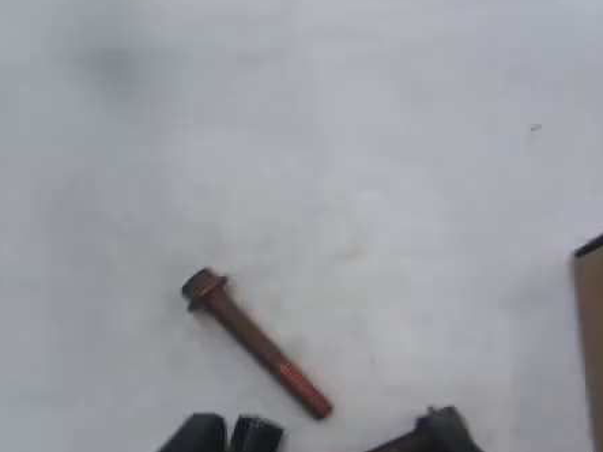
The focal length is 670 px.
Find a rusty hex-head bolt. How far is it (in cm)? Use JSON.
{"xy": [204, 292], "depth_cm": 25.8}
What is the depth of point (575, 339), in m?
0.27
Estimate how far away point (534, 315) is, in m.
0.27
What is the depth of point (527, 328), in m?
0.27
